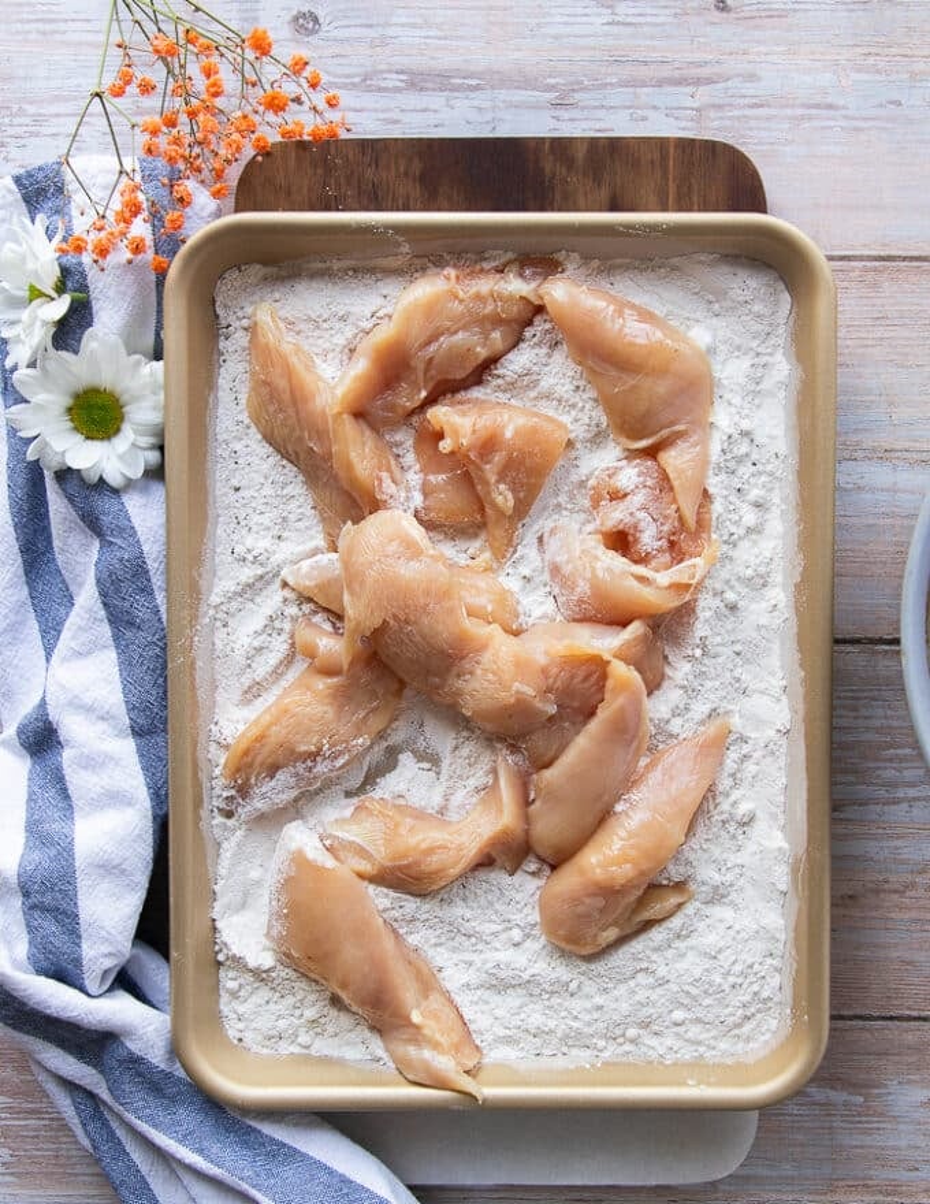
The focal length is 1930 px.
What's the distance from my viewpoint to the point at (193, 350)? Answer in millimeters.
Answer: The point at (193, 350) sits about 701mm away.
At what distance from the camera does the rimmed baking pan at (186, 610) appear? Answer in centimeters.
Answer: It's about 70.4cm away.
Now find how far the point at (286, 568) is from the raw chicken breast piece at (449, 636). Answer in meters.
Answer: Approximately 0.069m.
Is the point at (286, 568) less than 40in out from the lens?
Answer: Yes
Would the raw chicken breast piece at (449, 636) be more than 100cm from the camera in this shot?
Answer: No
